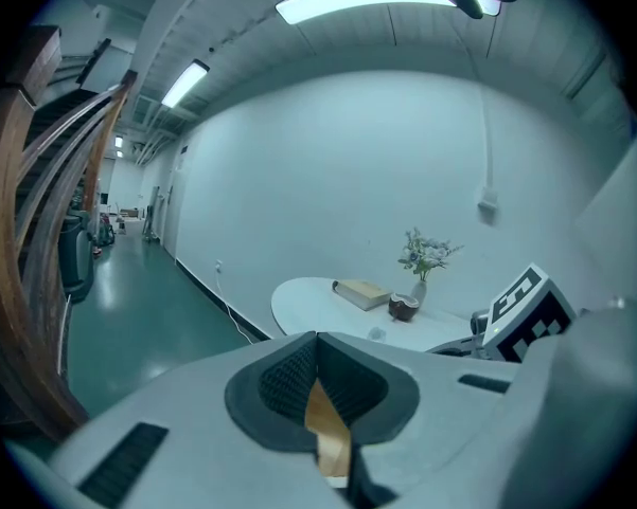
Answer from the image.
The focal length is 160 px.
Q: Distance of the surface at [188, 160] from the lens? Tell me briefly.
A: The surface at [188, 160] sits 172.3 cm from the camera.
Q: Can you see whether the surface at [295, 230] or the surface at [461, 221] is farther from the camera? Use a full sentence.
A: Of the surface at [295, 230] and the surface at [461, 221], the camera is farther from the surface at [295, 230].
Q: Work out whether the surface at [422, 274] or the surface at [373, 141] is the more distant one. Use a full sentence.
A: Between the surface at [422, 274] and the surface at [373, 141], the object deeper in the scene is the surface at [373, 141].
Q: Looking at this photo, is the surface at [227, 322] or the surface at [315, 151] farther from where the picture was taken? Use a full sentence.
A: Of the surface at [227, 322] and the surface at [315, 151], the more remote from the camera is the surface at [227, 322].
